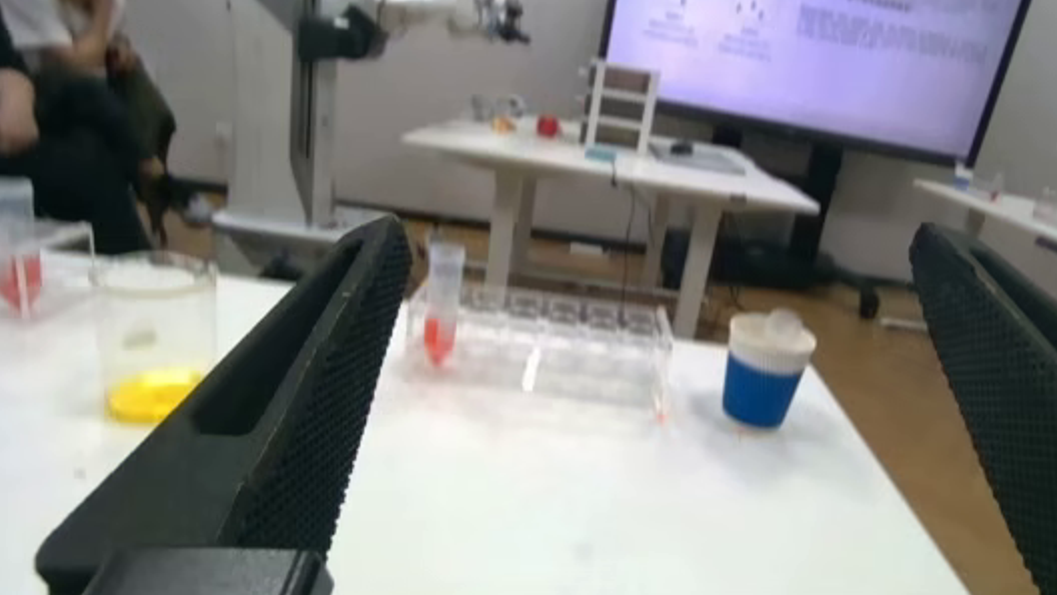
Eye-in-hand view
As far as I can tell, the cup located at (769, 341) is 0.62 metres from the camera.
The real width of the cup located at (769, 341) is roughly 0.07 metres.
The longest measurement of the cup located at (769, 341) is around 0.11 metres.
